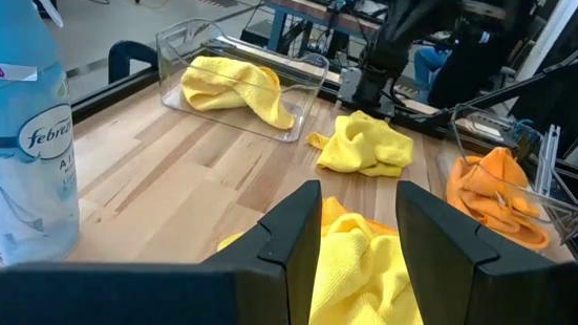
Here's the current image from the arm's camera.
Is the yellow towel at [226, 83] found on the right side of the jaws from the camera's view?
no

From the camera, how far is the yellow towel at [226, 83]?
about 50.7 centimeters

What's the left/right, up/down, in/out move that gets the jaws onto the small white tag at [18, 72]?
left 19.4 centimeters, then up 2.5 centimeters, then forward 10.1 centimeters

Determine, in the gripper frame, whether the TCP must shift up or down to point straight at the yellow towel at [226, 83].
down

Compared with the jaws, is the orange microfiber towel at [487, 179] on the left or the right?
right

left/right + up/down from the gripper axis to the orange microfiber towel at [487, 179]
right 19.7 centimeters, then down 15.1 centimeters

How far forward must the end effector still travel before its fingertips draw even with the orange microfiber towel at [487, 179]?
about 31.3 centimeters

